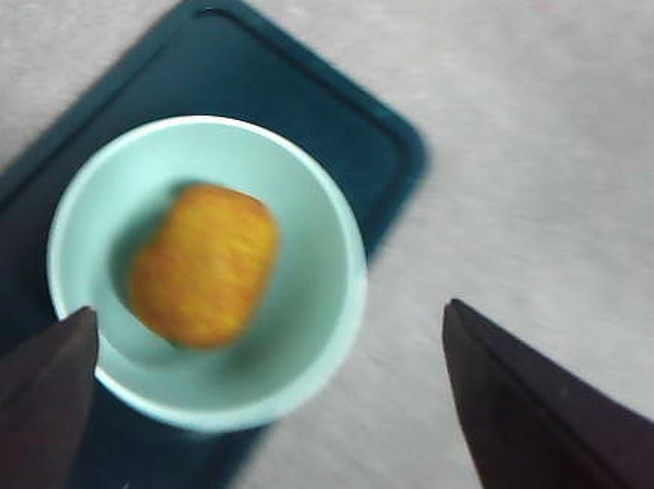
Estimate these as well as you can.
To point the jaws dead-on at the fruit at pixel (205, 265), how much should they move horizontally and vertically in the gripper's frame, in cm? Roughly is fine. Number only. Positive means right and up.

(-3, -6)

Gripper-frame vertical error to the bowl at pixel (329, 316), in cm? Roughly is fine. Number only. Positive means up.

-9

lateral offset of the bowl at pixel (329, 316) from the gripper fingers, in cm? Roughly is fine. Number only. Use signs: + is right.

+2

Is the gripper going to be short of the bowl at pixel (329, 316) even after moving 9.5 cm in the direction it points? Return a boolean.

True

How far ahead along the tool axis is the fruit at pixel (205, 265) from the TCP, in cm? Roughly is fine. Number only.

14

